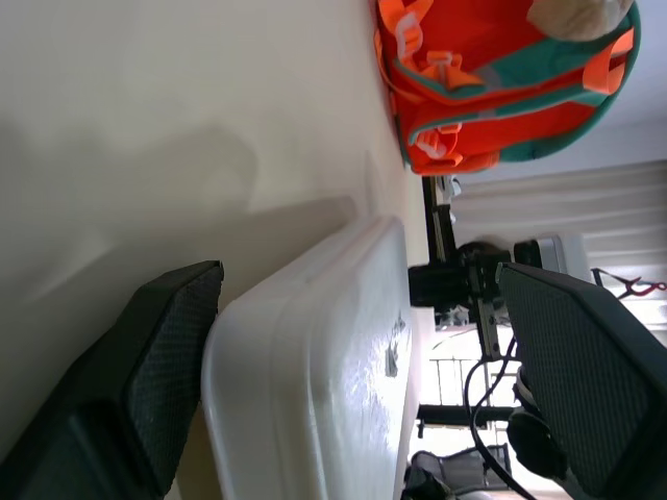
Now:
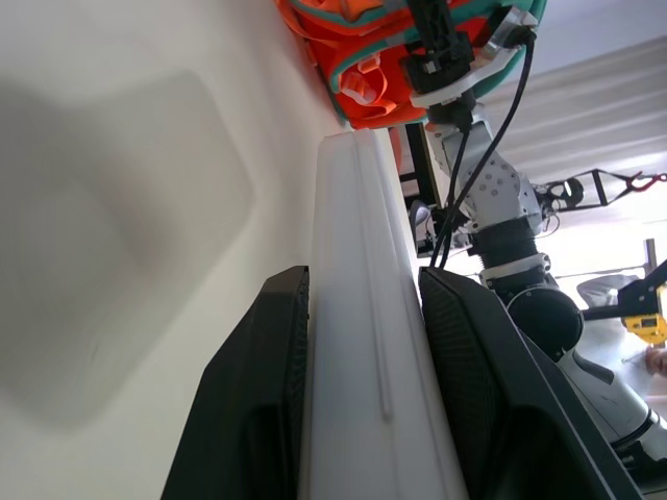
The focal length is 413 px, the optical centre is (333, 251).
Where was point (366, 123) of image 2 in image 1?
[422, 172]
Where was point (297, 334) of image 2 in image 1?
on the gripper
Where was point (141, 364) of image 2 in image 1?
hidden
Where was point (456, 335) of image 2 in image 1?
on the gripper
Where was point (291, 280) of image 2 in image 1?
on the gripper
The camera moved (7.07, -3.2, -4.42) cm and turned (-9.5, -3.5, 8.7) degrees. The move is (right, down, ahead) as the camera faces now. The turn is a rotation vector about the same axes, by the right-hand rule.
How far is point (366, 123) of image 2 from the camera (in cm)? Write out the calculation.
Same point in image 1: (422, 172)
Lens distortion: small
Without the rotation = (422, 172) rotated by (9.5, 3.5, -8.7) degrees = (435, 81)
Disparity in x = 435 - 366 = 69 px
Pixels from centre = 435 - 333 = 102 px
Depth = (focal length * move right - pixels from centre * move ahead) / disparity = (413 * 7.07 - 102 * (-4.42)) / 69 = (2919.91 - (-450.84)) / 69 = 3370.75 / 69 = 48.9 cm
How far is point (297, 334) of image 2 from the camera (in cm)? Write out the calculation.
Same point in image 1: it moves with the camera, so can't triangulate
Depth ≈ 7.0 cm
